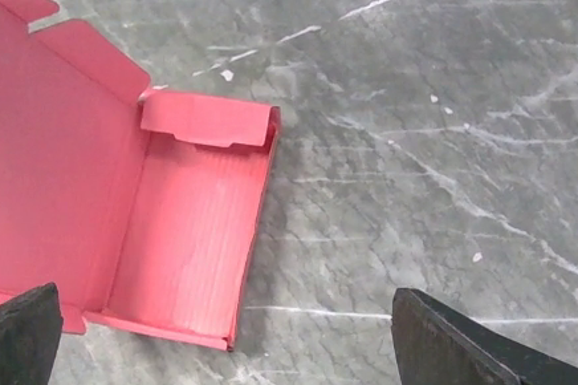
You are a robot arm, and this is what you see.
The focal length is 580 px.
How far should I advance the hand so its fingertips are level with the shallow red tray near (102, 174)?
~0.141 m
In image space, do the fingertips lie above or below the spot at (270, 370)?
above
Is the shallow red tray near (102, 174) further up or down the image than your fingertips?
up
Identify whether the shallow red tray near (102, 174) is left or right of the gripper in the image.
left
